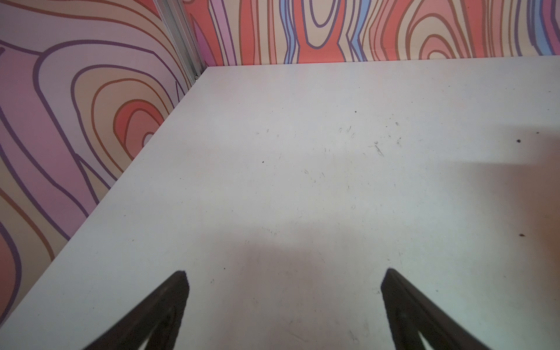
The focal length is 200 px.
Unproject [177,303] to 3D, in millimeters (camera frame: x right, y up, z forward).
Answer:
(-46, -55, 87)

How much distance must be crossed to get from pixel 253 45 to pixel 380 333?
45.6cm

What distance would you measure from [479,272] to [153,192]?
12.00 inches

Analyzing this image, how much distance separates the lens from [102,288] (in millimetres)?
166

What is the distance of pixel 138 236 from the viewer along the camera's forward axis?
19.1 cm

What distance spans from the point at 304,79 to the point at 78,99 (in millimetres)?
319

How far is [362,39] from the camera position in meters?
0.362

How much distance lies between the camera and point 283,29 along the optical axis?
0.374m

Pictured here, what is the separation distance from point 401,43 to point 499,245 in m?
0.343

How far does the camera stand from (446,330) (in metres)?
0.061

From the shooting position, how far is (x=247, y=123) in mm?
280

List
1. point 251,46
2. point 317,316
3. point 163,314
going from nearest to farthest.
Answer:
point 163,314 → point 317,316 → point 251,46

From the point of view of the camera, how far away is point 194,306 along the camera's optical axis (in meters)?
0.150

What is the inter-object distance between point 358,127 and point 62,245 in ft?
1.304

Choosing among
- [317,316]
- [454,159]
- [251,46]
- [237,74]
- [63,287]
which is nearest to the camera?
[317,316]

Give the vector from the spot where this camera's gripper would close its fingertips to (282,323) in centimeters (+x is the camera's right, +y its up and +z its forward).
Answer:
(0.1, -4.9, 4.4)

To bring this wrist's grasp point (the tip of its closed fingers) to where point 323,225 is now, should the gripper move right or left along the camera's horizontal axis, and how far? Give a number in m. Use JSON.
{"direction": "right", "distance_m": 0.039}

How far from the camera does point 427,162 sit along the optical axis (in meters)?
0.205

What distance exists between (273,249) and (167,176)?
15.7 centimetres

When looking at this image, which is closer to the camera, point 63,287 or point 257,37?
point 63,287

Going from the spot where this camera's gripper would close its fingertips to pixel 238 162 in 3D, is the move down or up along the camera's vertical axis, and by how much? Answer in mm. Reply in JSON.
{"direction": "up", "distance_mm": 61}

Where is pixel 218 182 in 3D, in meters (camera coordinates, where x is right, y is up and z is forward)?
(-0.071, -0.011, 0.221)

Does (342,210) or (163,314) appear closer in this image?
(163,314)

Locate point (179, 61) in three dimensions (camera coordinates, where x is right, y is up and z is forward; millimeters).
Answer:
(-217, 220, 415)

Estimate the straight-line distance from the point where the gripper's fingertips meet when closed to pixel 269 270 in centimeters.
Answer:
7.0

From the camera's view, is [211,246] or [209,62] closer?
[211,246]

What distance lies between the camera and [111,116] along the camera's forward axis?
291 mm
